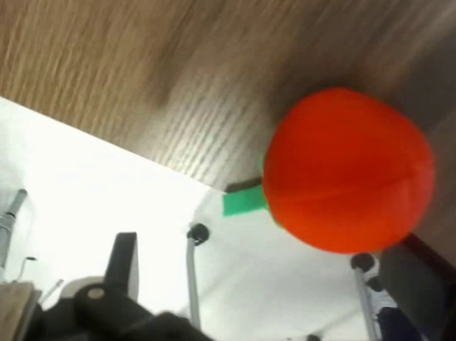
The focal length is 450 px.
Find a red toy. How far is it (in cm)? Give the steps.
Position in the image: (347, 171)
Opposite edges: (312, 246), (383, 104)
Size in the image = sqrt((383 - 312)^2 + (246 - 104)^2) = 159 px
Real size ≈ 4.7 cm
Distance from the camera = focal length * real size / size in the image = 450 * 4.7 / 159 = 13.3 cm
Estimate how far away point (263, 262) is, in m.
1.262
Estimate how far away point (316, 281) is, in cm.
128.6
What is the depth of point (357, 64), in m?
0.145
